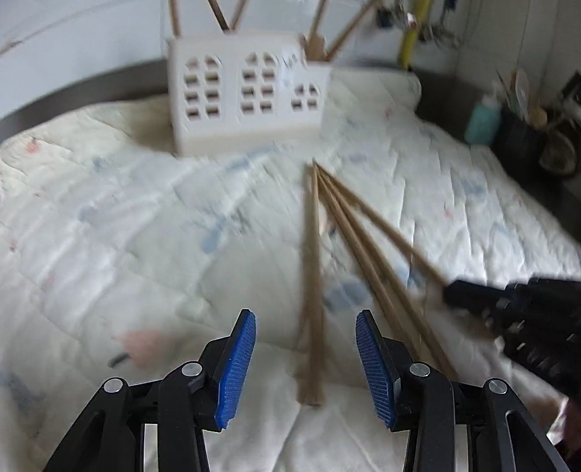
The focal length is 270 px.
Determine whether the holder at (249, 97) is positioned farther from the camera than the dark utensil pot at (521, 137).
Nope.
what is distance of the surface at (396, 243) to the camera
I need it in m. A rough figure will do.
0.21 metres, roughly.
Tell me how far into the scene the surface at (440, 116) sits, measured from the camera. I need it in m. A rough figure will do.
About 0.57 metres from the camera.
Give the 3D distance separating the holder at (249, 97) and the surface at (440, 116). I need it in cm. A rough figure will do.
I'd say 53 centimetres.
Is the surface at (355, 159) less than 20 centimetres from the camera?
Nope.
